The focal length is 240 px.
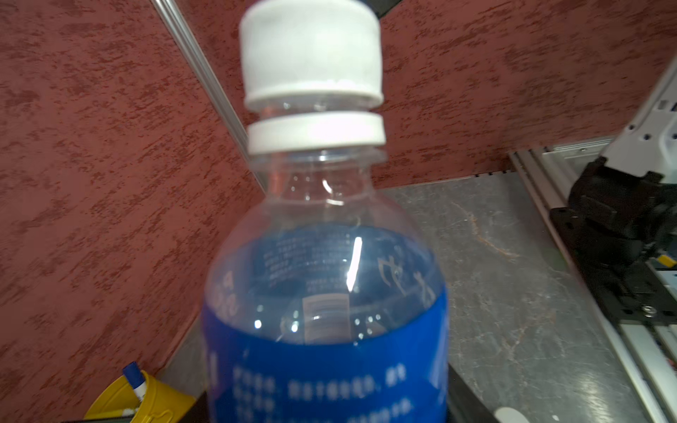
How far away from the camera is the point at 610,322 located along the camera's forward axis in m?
0.306

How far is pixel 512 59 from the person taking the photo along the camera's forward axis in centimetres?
49.6

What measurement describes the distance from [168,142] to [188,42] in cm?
25.9

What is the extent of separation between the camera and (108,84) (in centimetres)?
46.5

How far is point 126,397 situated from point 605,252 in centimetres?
70.6

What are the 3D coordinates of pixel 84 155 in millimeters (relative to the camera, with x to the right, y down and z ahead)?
(-447, -90, 421)

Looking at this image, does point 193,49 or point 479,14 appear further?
point 193,49

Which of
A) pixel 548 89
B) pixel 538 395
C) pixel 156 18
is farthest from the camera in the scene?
pixel 156 18

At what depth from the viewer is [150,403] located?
1.053 feet

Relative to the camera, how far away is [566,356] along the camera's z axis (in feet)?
0.978

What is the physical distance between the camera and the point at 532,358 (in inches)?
12.05

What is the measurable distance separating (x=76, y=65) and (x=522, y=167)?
3.048ft

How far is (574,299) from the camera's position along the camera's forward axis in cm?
33.8

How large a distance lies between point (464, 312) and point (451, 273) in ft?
0.226

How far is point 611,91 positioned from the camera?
0.490m

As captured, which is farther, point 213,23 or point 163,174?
point 213,23

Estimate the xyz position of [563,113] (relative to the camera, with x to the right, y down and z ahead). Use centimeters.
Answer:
(51.2, -20.2, 53.3)

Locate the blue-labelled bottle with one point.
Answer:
[326,329]
